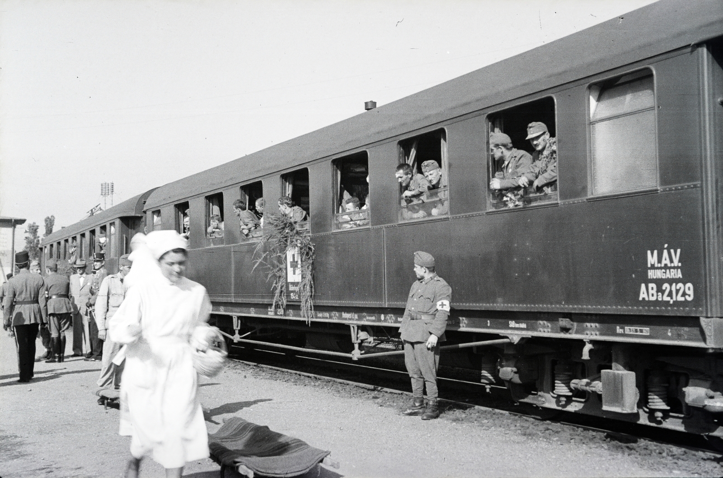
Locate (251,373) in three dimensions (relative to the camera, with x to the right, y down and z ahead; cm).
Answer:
(-184, 223, 1077)

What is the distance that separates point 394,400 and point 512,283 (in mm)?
2534

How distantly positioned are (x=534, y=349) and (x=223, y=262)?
21.6ft

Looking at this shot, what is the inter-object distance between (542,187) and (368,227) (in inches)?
102

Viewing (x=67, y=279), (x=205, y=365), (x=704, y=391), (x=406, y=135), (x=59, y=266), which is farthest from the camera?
(x=59, y=266)

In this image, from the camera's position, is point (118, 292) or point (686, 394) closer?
point (686, 394)

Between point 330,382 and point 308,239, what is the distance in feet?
7.00

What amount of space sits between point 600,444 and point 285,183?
5.99 m

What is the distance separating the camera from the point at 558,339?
6.21m

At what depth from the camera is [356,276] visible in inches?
327

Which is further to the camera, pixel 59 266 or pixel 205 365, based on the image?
pixel 59 266

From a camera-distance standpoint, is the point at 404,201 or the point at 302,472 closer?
the point at 302,472

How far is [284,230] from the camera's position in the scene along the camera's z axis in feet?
31.4

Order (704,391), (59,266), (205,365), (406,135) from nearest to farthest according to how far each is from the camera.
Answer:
(205,365)
(704,391)
(406,135)
(59,266)

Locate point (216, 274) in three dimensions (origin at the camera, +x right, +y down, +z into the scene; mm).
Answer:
(-2623, 638, 11734)

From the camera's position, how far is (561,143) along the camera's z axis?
233 inches

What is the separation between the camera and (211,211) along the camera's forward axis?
1225cm

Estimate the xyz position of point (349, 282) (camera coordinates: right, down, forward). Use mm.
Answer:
(-150, 564, 8430)

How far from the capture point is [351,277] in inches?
331

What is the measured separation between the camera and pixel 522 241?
618cm

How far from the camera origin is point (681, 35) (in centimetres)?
504

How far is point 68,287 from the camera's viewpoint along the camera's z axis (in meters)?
12.7

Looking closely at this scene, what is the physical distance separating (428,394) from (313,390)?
2404 mm
